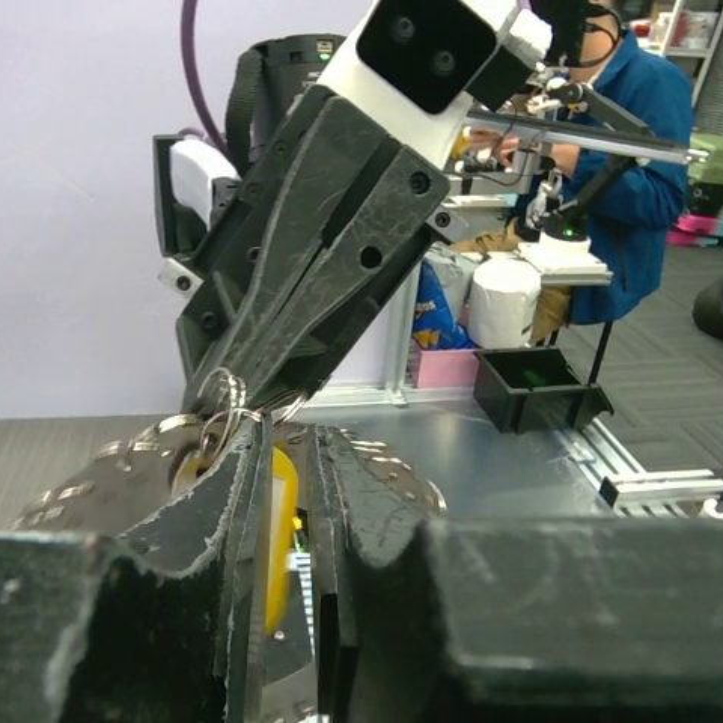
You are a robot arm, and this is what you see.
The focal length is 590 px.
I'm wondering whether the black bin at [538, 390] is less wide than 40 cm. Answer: yes
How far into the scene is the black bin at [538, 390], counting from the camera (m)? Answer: ~0.811 m
